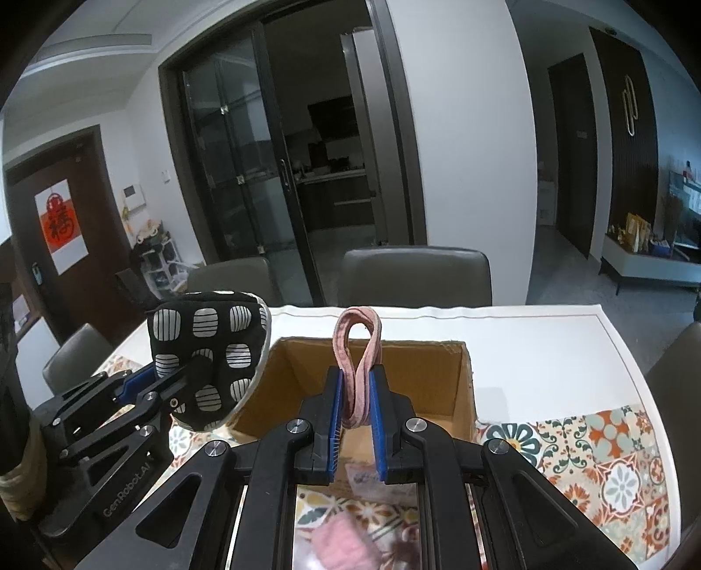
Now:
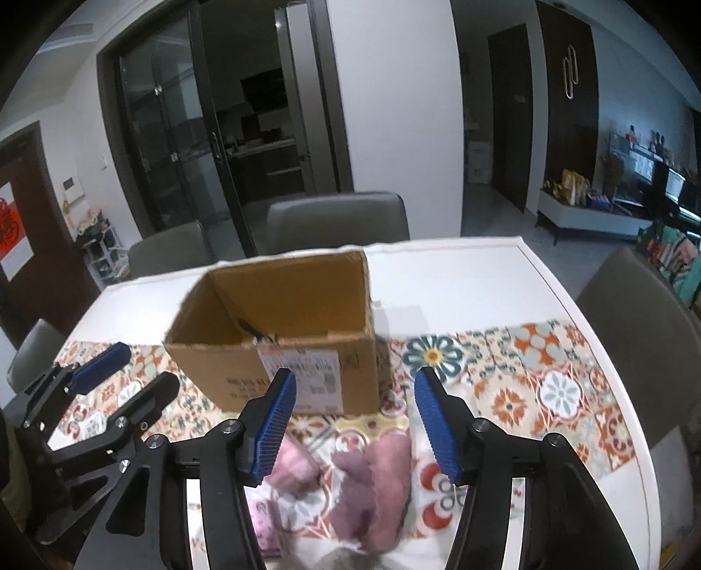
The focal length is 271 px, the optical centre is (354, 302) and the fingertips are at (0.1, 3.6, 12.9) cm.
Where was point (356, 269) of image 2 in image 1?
[455, 362]
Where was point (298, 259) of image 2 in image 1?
[388, 343]
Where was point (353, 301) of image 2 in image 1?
[447, 392]
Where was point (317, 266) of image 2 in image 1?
[409, 352]
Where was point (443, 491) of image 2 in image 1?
out of view
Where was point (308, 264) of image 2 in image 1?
[399, 349]
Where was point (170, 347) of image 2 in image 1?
[232, 430]
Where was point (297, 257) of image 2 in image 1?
[388, 340]
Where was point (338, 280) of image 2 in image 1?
[432, 370]
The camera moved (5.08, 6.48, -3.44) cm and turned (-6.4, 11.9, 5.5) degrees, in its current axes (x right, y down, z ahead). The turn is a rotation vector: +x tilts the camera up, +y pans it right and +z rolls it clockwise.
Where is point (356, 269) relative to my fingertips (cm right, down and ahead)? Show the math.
Same point in image 1: (455, 362)
Lens distortion: small
With the camera's turn undone = (455, 362) rotated by (6.4, -11.9, -5.5) degrees = (397, 322)
Parallax in y = 322 − 269 = 53 px
Pixels from centre = 322 − 302 = 20 px
Depth = (focal length × move down − pixels from centre × move ahead) / parallax = (271 × 6.48 − 20 × (-3.44)) / 53 = (1756.08 − (-68.8)) / 53 = 1824.88 / 53 = 34.4 cm
Right of the camera = (x − centre x) × depth / focal length = (356 − 354) × 34.4 / 271 = 0.3 cm
Down from the camera = (y − centre y) × depth / focal length = (269 − 302) × 34.4 / 271 = -4.2 cm
Offset = (right, down, depth) − fingertips = (0.3, -4.2, 34.4) − (0.1, 3.6, 12.9) = (0.2, -7.8, 21.5) cm
Between the fingers? no
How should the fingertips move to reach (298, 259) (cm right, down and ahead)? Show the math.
Same point in image 1: (388, 343)
Lens distortion: small
With the camera's turn undone = (388, 343) rotated by (6.4, -11.9, -5.5) degrees = (334, 312)
Parallax in y = 312 − 259 = 53 px
Pixels from centre = 312 − 302 = 10 px
Depth = (focal length × move down − pixels from centre × move ahead) / parallax = (271 × 6.48 − 10 × (-3.44)) / 53 = (1756.08 − (-34.4)) / 53 = 1790.48 / 53 = 33.8 cm
Right of the camera ≈ -7.2 cm
Down from the camera ≈ -5.5 cm
Offset = (right, down, depth) − fingertips = (-7.2, -5.5, 33.8) − (0.1, 3.6, 12.9) = (-7.3, -9.1, 20.9) cm
Between the fingers? no
